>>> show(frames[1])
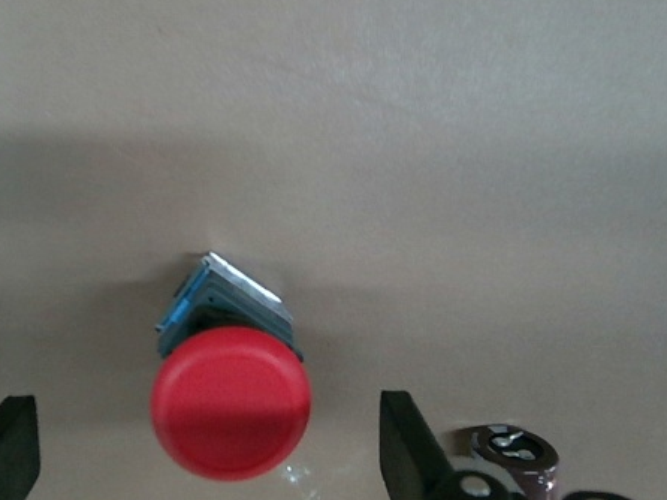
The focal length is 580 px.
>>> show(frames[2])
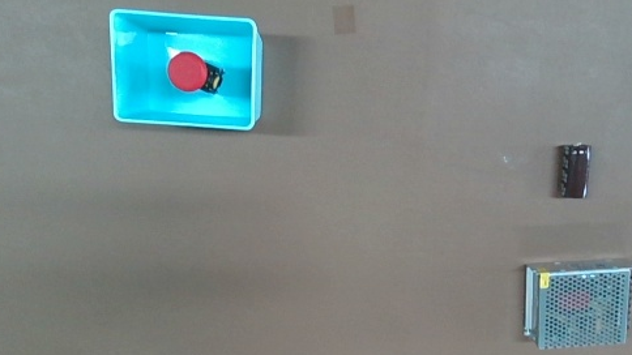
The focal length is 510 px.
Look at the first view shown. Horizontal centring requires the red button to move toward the right.
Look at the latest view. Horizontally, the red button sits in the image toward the left.
